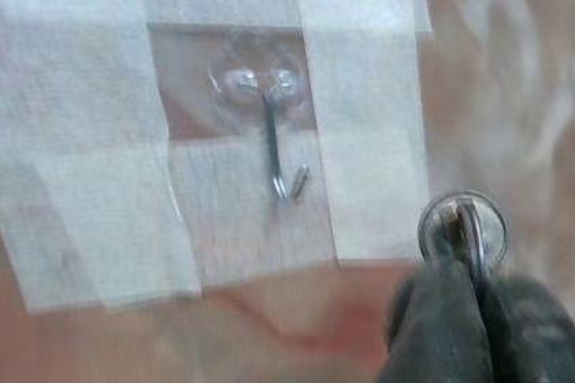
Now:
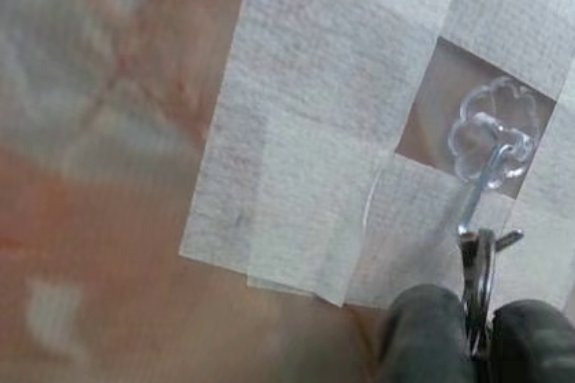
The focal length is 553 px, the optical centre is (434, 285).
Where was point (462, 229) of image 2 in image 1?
[277, 179]
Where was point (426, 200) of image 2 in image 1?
[229, 169]
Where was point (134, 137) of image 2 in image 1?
out of view
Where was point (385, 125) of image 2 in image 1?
[147, 121]
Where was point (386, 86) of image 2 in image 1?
[128, 88]
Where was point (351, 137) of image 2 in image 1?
[122, 146]
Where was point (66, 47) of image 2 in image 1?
out of view
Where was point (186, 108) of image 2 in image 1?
out of view
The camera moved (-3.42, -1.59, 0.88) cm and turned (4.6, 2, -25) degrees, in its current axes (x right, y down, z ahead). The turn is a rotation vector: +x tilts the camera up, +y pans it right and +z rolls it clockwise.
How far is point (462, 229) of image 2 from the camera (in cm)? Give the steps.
In image 1: (277, 179)
Lens distortion: small
Corrected for the turn = (277, 179) rotated by (-4.6, -2, 25) degrees = (309, 163)
Shift in x = 309 - 462 = -153 px
Pixels from centre = 309 - 434 = -125 px
Depth = (focal length * move right - pixels from centre * move ahead) / shift = (553 * (-3.42) - (-125) * 0.88) / (-153) = (-1891.26 - (-110)) / (-153) = -1781.26 / (-153) = 11.6 cm
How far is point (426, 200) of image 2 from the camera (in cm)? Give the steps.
In image 1: (229, 169)
Lens distortion: small
Corrected for the turn = (229, 169) rotated by (-4.6, -2, 25) degrees = (270, 133)
Shift in x = 270 - 426 = -156 px
Pixels from centre = 270 - 434 = -164 px
Depth = (focal length * move right - pixels from centre * move ahead) / shift = (553 * (-3.42) - (-164) * 0.88) / (-156) = (-1891.26 - (-144.32)) / (-156) = -1746.94 / (-156) = 11.2 cm
